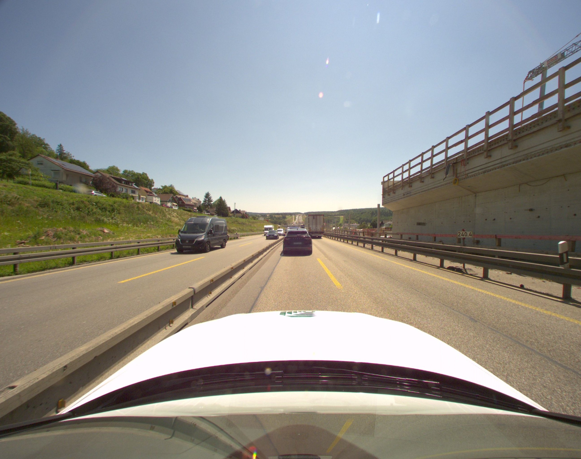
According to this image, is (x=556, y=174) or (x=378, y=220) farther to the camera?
(x=378, y=220)

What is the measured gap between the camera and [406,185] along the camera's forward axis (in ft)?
55.7

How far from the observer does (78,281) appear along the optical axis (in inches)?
265

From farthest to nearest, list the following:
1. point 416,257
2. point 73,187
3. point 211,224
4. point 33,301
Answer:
point 73,187
point 211,224
point 416,257
point 33,301

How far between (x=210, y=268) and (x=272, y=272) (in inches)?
109

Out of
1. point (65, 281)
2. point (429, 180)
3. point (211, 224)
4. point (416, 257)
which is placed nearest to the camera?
point (65, 281)

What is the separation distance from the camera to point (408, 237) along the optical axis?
18.7 metres

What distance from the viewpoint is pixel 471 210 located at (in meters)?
12.0

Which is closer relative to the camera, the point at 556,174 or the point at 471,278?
the point at 471,278

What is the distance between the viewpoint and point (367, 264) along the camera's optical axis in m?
9.42

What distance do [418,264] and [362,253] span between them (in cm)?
426

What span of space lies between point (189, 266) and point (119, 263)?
152 inches

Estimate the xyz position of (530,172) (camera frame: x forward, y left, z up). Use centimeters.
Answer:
(856, -927, 215)

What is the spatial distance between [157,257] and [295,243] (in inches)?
315

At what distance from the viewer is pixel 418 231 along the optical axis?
685 inches

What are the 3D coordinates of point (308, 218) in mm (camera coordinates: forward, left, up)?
(36212, -2289, 1539)

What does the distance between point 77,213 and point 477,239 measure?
4280 cm

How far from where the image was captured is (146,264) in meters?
9.92

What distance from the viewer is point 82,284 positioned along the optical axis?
20.6 feet

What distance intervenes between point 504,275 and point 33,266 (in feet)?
56.5

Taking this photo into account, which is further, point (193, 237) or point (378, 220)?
point (378, 220)

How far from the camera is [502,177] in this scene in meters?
9.53

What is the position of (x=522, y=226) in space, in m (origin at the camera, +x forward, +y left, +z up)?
(9.31, -9.78, 0.09)
